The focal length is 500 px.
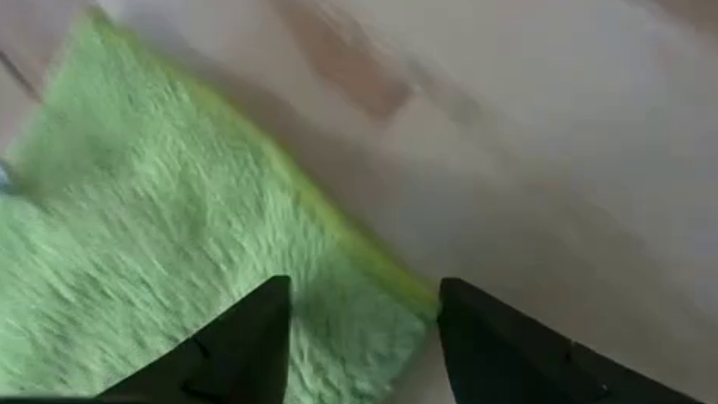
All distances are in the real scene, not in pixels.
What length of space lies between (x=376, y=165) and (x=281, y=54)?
0.038m

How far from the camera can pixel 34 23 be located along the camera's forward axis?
0.486 feet

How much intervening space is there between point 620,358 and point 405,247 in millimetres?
45

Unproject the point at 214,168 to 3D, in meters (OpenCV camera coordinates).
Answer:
(-0.036, -0.008, 0.122)

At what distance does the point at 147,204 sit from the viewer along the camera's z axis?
0.416 feet

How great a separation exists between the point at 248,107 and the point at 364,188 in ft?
0.120

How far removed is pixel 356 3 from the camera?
11.7 centimetres

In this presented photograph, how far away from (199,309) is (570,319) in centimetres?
8.2

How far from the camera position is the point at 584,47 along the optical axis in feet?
0.335

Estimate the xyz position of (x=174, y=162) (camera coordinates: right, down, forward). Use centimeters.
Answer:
(-4.7, -1.0, 12.6)

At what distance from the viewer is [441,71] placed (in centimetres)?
11.0

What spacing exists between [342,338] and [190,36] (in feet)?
0.286

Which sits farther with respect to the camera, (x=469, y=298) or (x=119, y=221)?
(x=119, y=221)

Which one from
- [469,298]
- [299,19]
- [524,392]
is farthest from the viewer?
[299,19]

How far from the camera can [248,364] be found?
0.214ft

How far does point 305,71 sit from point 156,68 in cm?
4.4

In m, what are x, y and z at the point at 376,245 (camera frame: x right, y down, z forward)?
(0.004, 0.010, 0.109)

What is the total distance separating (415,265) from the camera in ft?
0.347

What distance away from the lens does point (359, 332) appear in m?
0.106

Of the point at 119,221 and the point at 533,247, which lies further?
the point at 119,221

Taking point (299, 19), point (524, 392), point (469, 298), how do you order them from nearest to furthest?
point (524, 392)
point (469, 298)
point (299, 19)

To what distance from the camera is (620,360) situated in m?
0.093

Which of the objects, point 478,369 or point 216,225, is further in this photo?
point 216,225
